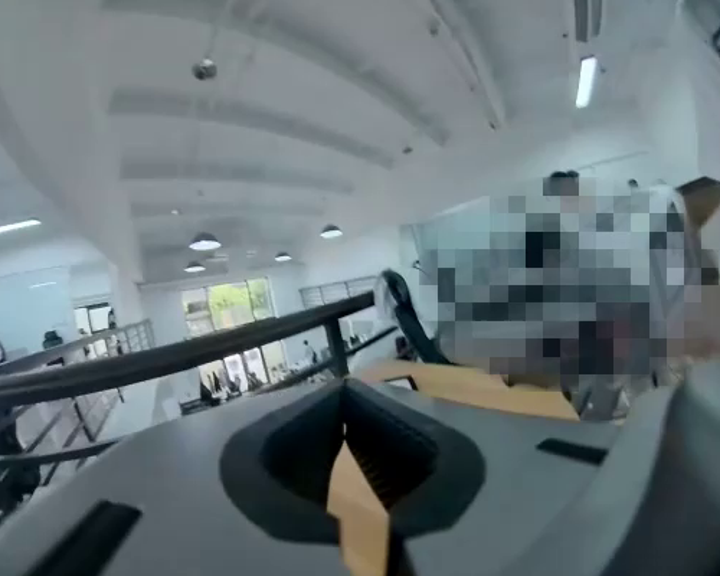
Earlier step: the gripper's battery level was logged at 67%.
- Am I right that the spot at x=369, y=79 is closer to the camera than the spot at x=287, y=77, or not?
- Nope.
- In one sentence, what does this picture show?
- A tilted wide-angle view of a bright, white, high-ceilinged indoor space with dark railings and hanging lamps, with a grey and black gripper in the foreground and a pixelated area on the right.
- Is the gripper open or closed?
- Partly open
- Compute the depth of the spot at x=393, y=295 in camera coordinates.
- Its depth is about 3.0 ft.
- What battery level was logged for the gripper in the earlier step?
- 67%
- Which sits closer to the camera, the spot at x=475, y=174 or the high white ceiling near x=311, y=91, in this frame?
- The high white ceiling near x=311, y=91 is the nearer one.
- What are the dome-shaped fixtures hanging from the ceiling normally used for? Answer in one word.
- Lighting
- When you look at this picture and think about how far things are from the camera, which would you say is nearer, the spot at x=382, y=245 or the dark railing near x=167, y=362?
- The dark railing near x=167, y=362 is closest.
